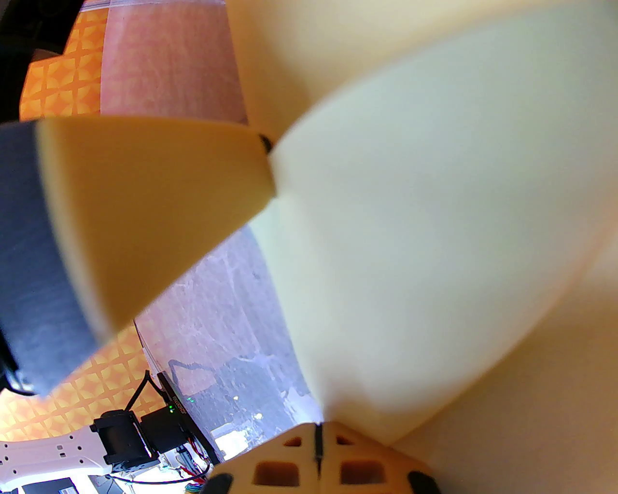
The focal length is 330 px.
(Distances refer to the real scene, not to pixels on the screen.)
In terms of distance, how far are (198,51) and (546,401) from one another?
0.14 meters

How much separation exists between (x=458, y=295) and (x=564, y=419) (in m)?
0.03

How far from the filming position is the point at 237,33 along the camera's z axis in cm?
7.1

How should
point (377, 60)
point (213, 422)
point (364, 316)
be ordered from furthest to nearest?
1. point (213, 422)
2. point (364, 316)
3. point (377, 60)

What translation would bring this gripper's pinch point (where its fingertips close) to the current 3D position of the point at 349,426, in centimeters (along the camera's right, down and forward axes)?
(0.8, -0.4, -0.8)

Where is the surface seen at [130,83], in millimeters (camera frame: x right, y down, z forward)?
(-146, -145, 191)

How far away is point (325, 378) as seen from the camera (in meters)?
0.08

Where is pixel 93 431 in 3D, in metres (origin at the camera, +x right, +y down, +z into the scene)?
(-0.281, 0.211, 0.292)

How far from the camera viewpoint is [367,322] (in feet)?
0.21

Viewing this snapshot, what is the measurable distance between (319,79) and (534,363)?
0.06 meters

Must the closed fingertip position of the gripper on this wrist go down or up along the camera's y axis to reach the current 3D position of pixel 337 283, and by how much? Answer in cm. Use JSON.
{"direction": "up", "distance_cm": 4.5}

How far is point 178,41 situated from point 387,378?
5.83 inches

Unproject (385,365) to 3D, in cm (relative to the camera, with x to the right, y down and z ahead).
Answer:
(1.5, 2.1, 6.4)

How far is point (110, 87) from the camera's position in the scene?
0.945 feet

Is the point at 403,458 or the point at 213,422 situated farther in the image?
the point at 213,422

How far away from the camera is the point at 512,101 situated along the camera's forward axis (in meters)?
0.03

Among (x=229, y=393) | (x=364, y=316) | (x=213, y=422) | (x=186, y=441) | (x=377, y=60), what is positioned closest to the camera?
(x=377, y=60)

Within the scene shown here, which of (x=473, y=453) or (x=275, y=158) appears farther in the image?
(x=275, y=158)

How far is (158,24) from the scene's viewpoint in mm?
121

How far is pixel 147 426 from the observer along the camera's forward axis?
35.6 centimetres

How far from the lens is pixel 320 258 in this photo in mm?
70

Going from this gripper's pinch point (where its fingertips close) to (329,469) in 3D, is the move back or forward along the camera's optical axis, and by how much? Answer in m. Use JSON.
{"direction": "back", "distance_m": 0.026}

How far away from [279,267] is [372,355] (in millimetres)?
34

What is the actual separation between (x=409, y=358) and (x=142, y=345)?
668 mm

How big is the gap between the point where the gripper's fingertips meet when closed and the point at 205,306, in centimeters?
8.3

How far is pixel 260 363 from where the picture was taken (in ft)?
0.38

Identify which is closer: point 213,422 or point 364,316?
point 364,316
